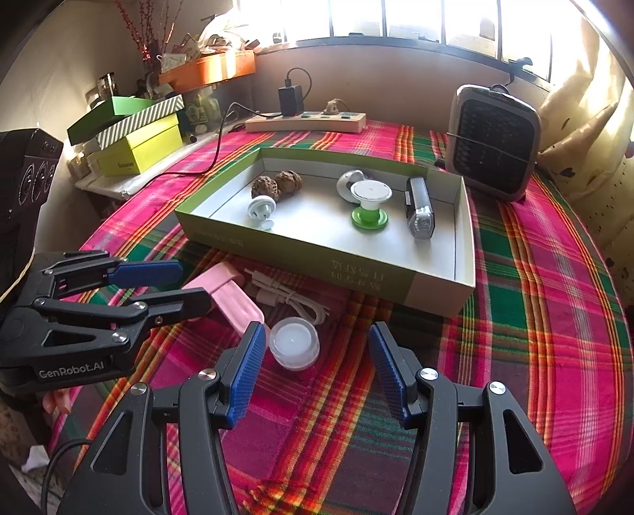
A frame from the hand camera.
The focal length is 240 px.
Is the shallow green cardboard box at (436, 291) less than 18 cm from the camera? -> Yes
